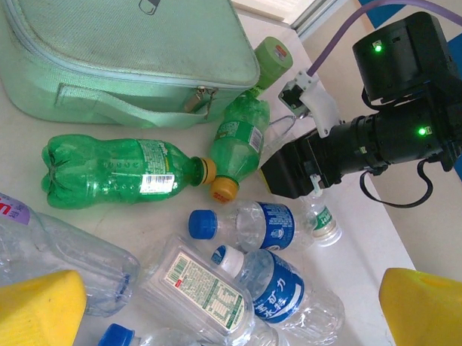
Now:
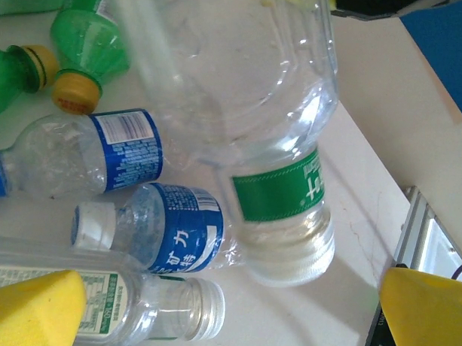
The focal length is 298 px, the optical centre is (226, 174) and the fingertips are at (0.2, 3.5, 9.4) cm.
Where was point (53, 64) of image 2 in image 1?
[213, 171]
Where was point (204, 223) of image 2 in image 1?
[293, 280]
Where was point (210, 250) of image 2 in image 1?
[294, 303]
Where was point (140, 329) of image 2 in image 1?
[243, 339]
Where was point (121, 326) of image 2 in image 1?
[235, 330]
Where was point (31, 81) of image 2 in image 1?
[196, 179]
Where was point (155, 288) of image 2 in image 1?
[255, 320]
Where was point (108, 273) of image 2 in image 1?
[238, 293]
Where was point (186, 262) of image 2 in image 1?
[278, 305]
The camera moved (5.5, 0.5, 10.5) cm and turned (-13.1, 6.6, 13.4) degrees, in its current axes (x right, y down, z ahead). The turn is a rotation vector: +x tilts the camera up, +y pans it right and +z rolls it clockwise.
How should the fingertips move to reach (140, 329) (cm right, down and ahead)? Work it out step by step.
In image 1: (243, 339)
Lens distortion: small
With the camera's turn undone = (243, 339) rotated by (13.1, -6.6, -13.4) degrees = (236, 255)
Shift in x = 236 - 140 = 96 px
Pixels from centre = 236 - 226 = 10 px
Depth = (focal length × move right - pixels from centre × move ahead) / shift = (298 × 5.5 - 10 × 10.5) / 96 = (1639 - 105) / 96 = 1534 / 96 = 16.0 cm
Right of the camera ≈ -4.7 cm
Down from the camera ≈ 8.5 cm
From the fingertips = (right, down, depth) - fingertips = (-4.7, 8.5, 16.0) - (0.2, 3.5, 9.4) = (-4.9, 5.0, 6.6) cm
Would closing now pinch that exact spot? no
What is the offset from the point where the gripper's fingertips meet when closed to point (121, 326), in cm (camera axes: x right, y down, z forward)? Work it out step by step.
In image 1: (235, 330)
Lens distortion: small
With the camera's turn undone = (235, 330) rotated by (13.1, -6.6, -13.4) degrees = (227, 250)
Shift in x = 227 - 121 = 106 px
Pixels from centre = 227 - 226 = 1 px
Depth = (focal length × move right - pixels from centre × move ahead) / shift = (298 × 5.5 - 1 × 10.5) / 106 = (1639 - 10.5) / 106 = 1628.5 / 106 = 15.4 cm
Right of the camera ≈ -5.5 cm
Down from the camera ≈ 8.0 cm
From the fingertips = (right, down, depth) - fingertips = (-5.5, 8.0, 15.4) - (0.2, 3.5, 9.4) = (-5.7, 4.5, 6.0) cm
Would closing now pinch that exact spot? no
